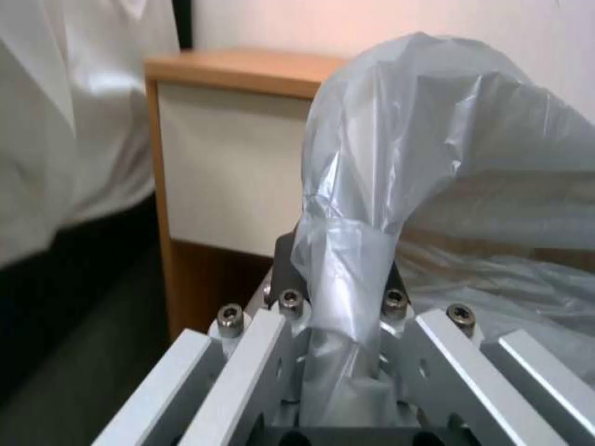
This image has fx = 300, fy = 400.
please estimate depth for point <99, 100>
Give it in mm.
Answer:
348 millimetres
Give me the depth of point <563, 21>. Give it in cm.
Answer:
52.6 centimetres
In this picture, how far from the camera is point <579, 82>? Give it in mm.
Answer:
551 millimetres
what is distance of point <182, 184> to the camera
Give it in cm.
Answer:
35.6 centimetres
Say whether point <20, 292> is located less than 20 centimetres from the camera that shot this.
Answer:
No
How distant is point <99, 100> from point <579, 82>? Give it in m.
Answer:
0.776 metres
